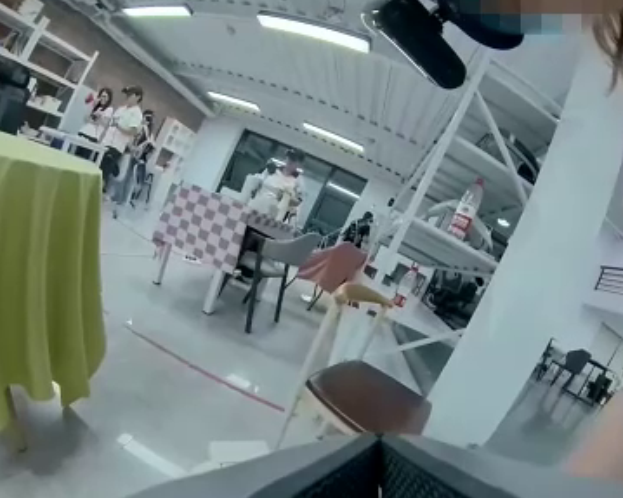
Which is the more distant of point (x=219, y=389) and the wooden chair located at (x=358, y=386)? point (x=219, y=389)
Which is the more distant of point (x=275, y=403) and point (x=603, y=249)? point (x=603, y=249)
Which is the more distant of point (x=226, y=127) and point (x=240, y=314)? point (x=226, y=127)
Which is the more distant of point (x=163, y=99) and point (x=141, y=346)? point (x=163, y=99)
